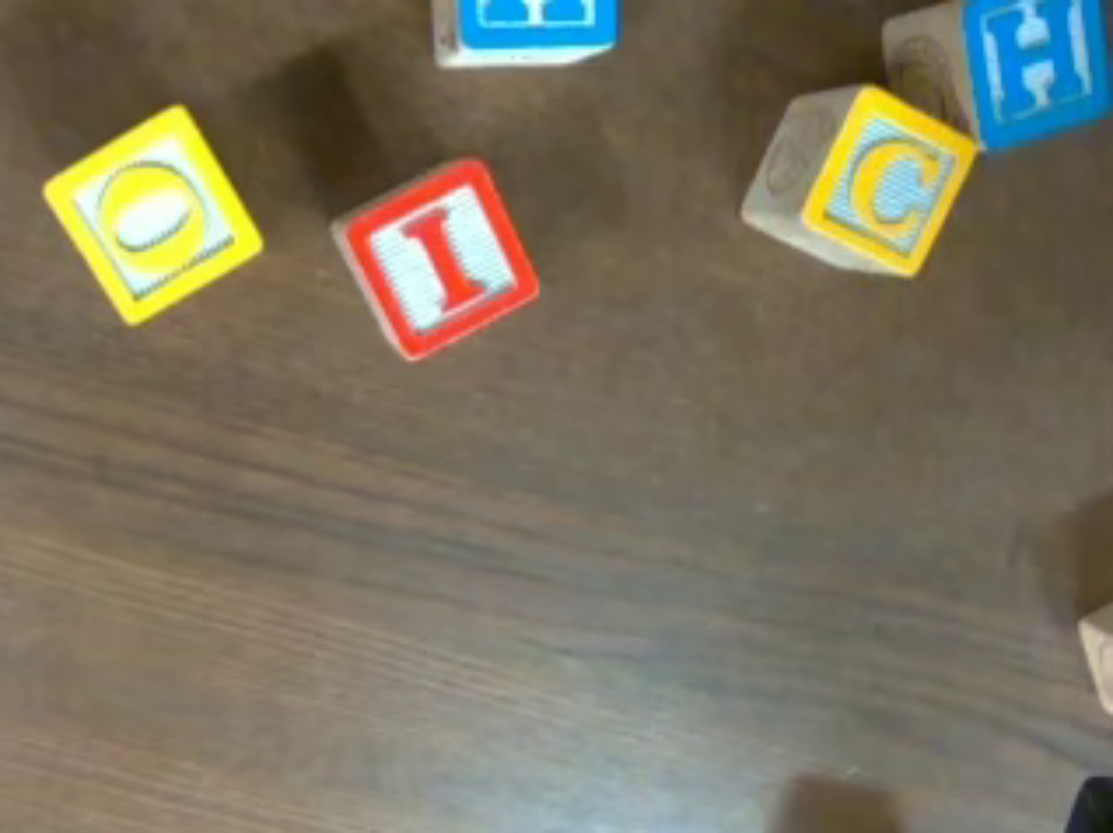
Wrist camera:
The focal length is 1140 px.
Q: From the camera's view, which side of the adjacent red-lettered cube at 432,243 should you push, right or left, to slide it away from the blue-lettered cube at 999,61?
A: Right.
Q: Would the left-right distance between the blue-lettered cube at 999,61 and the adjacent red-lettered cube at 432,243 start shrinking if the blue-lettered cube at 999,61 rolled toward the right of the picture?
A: No.
